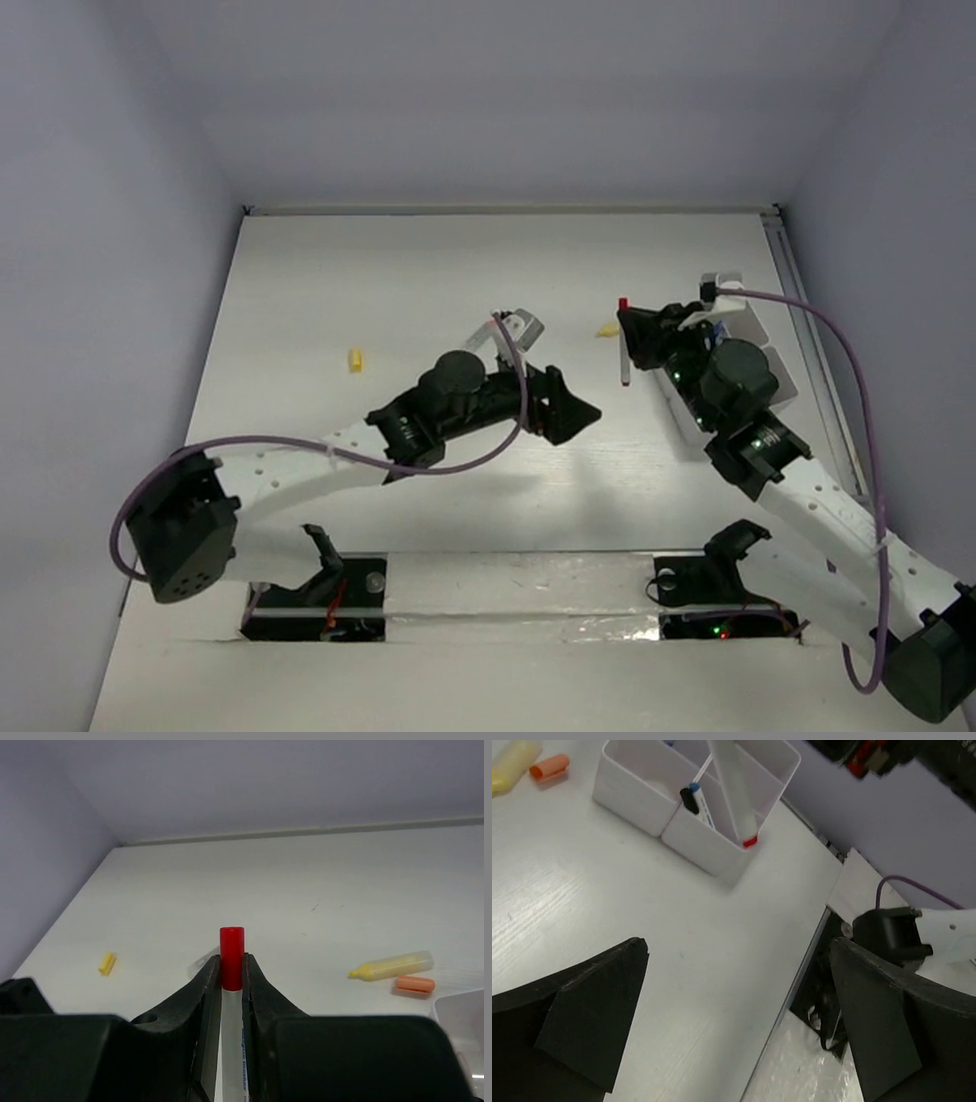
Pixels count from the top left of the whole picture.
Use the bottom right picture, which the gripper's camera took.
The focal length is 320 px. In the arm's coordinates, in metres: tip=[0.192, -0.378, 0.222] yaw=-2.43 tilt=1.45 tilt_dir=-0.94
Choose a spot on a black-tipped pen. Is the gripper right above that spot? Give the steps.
Black-tipped pen: pixel (689, 797)
Going straight down, the gripper lands at: (624, 1022)
Offset right in the image ~ 0.006 m
Offset up in the image ~ 0.218 m
Image right, in the arm's axes = (cos(yaw), sin(yaw)) = (cos(-2.43), sin(-2.43)) = (-0.757, -0.653)
Image up, in the arm's axes = (-sin(yaw), cos(yaw)) = (0.653, -0.757)
Move = offset right * image right + offset up * image up = 0.006 * (-0.757, -0.653) + 0.218 * (0.653, -0.757) = (0.138, -0.169) m
New position = tip + move = (0.192, -0.378) + (0.138, -0.169) = (0.330, -0.547) m
Distance to move = sqrt(0.138**2 + (-0.169)**2) = 0.218 m
Lined up (within 0.02 m)? 0.218 >= 0.02, so no
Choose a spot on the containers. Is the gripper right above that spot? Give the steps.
Containers: pixel (632, 800)
Going straight down, the gripper lands at: (624, 1022)
Offset right in the image ~ -0.045 m, ignoring height (the point only appears right of the landing spot because of the viewpoint)
Offset up in the image ~ 0.228 m
Image right, in the arm's axes = (cos(yaw), sin(yaw)) = (cos(-2.43), sin(-2.43)) = (-0.757, -0.653)
Image up, in the arm's axes = (-sin(yaw), cos(yaw)) = (0.653, -0.757)
Move = offset right * image right + offset up * image up = -0.045 * (-0.757, -0.653) + 0.228 * (0.653, -0.757) = (0.183, -0.143) m
New position = tip + move = (0.192, -0.378) + (0.183, -0.143) = (0.375, -0.521) m
Distance to move = sqrt(0.183**2 + (-0.143)**2) = 0.232 m
Lined up (within 0.02 m)? 0.232 >= 0.02, so no
